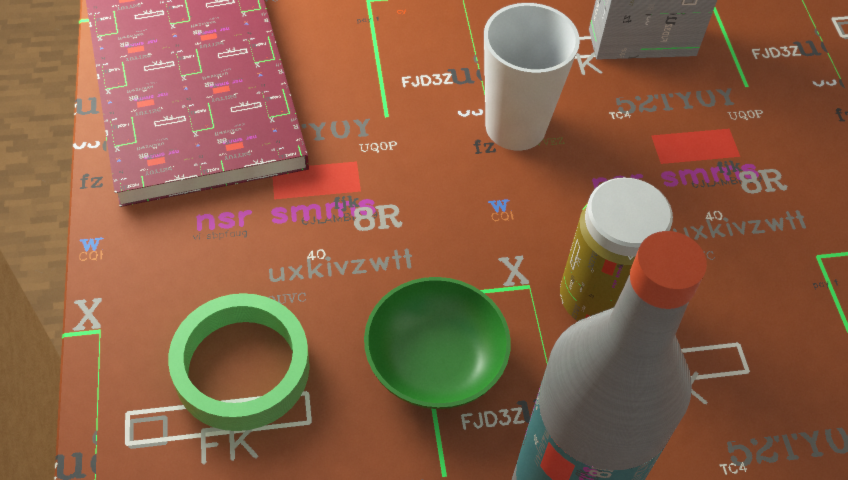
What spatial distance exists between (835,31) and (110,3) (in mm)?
661

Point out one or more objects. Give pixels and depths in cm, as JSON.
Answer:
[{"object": "bottle", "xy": [618, 375], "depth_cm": 50.1}]

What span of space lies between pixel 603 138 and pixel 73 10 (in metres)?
1.687

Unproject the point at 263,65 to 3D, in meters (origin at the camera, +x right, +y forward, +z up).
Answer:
(-0.137, 0.878, 0.149)

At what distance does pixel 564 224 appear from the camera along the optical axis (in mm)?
823

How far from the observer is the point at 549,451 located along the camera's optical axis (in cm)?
57.4

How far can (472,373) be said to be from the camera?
741 millimetres

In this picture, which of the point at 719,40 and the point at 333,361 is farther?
the point at 719,40

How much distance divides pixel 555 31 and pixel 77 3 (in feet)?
5.591

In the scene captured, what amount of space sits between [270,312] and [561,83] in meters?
0.284

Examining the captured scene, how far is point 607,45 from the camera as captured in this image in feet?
2.984

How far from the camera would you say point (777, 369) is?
29.88 inches

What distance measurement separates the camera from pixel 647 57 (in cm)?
92.7

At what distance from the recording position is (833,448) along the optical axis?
2.383ft

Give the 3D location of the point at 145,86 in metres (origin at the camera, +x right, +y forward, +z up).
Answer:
(-0.232, 0.860, 0.128)

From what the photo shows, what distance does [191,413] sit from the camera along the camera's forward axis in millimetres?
719

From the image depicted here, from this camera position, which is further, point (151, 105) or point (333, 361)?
point (151, 105)

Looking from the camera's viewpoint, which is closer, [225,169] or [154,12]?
[225,169]
